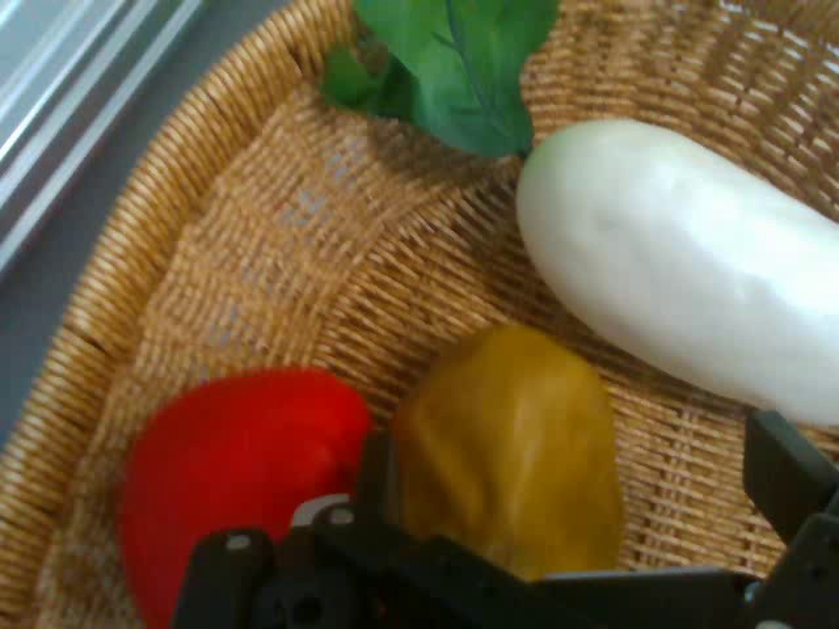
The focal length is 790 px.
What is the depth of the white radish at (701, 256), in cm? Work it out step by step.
Real size ≈ 5.8 cm
Opposite edges: (646, 359), (747, 173)
Size in pixels = √((747 − 646)² + (359 − 173)²) = 212 px
Distance from the camera = focal length × real size ÷ size in pixels = 790 × 5.8 ÷ 212 = 21.6 cm
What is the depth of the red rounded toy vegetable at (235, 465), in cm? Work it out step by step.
Real size ≈ 6.9 cm
Opposite edges: (122, 549), (345, 384)
Size in pixels = √((345 − 122)² + (549 − 384)²) = 277 px
Distance from the camera = focal length × real size ÷ size in pixels = 790 × 6.9 ÷ 277 = 19.7 cm
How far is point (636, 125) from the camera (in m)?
0.223
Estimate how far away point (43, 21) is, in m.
0.315
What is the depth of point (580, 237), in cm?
21.8
